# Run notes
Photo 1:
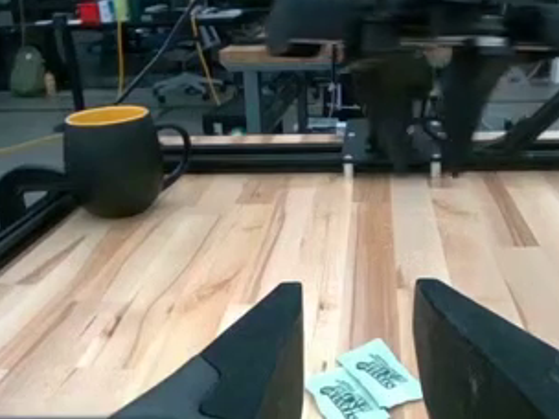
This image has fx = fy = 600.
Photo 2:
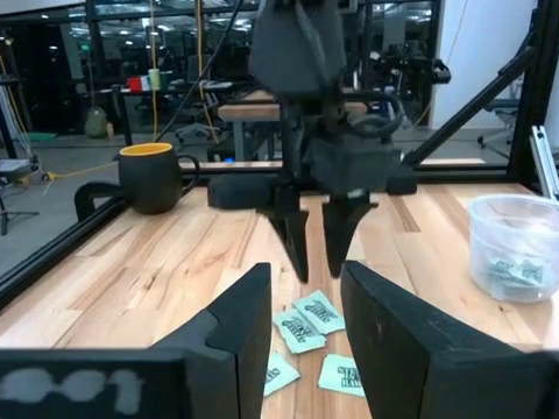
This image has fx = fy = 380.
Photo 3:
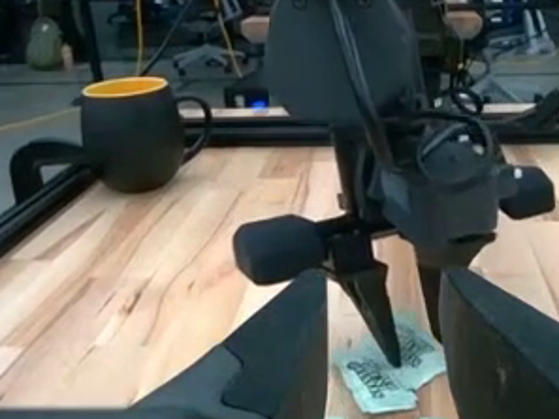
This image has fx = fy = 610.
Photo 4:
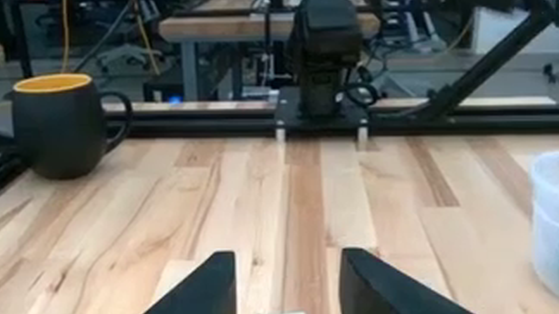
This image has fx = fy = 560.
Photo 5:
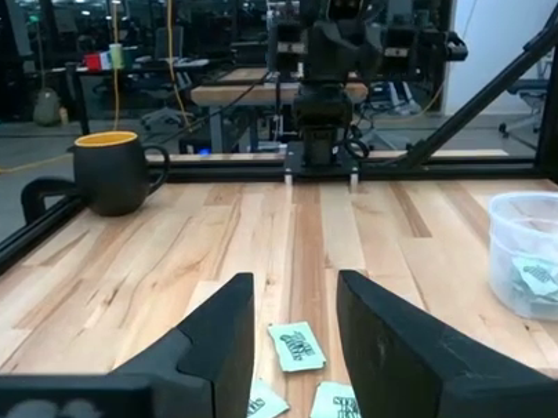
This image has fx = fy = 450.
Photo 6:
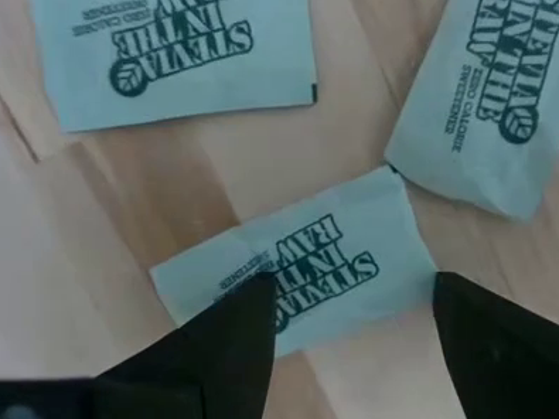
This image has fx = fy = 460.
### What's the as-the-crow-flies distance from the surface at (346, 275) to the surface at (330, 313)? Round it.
Straight line: 1cm.

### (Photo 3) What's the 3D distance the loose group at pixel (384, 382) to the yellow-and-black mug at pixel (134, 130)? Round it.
Around 39cm.

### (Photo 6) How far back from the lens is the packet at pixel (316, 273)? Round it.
Somewhere near 11cm.

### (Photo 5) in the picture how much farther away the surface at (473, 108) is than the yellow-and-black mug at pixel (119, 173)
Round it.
Just about 11cm.

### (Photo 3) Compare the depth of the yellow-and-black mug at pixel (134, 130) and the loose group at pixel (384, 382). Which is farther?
The yellow-and-black mug, it's more distant.

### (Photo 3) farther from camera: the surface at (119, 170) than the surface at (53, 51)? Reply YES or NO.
NO

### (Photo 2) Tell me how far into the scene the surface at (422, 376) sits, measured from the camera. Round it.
6cm or so.

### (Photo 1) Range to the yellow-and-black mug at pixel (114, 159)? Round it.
Depth: 62cm.

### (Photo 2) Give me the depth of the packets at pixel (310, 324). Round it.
Somewhere near 36cm.

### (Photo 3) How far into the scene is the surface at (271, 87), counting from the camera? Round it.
I'd estimate 26cm.

